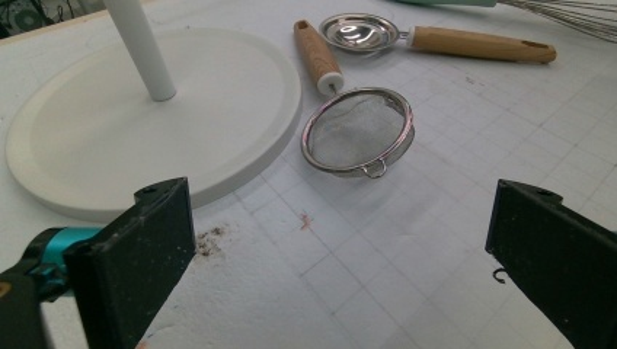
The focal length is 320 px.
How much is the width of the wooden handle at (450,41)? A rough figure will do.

0.02 m

